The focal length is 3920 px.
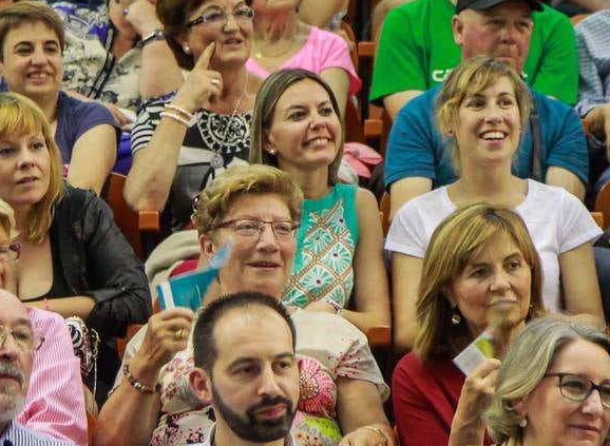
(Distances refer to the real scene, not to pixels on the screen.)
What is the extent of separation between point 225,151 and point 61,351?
2.08m

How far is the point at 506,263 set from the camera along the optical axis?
7.53 m

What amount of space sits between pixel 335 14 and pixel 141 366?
4797mm

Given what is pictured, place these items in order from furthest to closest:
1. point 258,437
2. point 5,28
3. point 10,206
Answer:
point 5,28 → point 10,206 → point 258,437

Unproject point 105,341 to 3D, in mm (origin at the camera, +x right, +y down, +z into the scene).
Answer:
(-412, 244, 8098)

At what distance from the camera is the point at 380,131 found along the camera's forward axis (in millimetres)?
10441

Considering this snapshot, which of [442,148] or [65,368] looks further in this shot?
[442,148]

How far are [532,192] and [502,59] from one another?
1094 millimetres

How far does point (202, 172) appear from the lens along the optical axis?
929 centimetres

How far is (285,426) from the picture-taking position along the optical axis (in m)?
6.51

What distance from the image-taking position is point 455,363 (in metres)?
7.47

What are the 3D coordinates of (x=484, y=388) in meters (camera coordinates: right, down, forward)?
(0.31, 0.29, 6.85)

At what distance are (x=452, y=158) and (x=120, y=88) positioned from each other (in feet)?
5.10

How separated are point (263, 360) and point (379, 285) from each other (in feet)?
6.66

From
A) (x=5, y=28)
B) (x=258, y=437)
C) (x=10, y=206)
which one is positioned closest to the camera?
(x=258, y=437)

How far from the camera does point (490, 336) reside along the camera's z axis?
7432 mm

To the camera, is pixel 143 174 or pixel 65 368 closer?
pixel 65 368

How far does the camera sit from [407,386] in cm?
746

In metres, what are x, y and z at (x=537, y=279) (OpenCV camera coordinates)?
(0.45, 0.11, 7.61)

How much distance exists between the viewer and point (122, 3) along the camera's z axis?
1071 centimetres

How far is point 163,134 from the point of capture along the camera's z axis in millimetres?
9174

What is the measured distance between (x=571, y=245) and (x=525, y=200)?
7.2 inches

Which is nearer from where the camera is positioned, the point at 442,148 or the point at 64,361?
the point at 64,361
